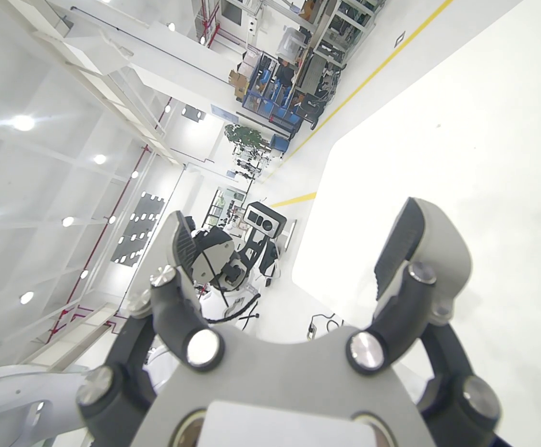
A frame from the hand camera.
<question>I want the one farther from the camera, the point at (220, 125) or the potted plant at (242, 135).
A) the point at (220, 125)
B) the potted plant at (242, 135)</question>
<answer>A) the point at (220, 125)</answer>
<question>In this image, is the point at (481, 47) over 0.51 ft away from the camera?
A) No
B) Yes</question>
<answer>B) Yes</answer>
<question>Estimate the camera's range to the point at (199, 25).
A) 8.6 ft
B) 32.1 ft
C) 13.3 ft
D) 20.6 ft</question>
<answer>D) 20.6 ft</answer>
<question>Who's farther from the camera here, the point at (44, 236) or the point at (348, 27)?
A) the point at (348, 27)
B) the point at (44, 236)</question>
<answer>B) the point at (44, 236)</answer>
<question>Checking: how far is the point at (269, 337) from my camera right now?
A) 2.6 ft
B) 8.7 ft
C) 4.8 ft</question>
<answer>B) 8.7 ft</answer>
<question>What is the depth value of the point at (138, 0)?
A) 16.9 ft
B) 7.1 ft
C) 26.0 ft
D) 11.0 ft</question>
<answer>A) 16.9 ft</answer>
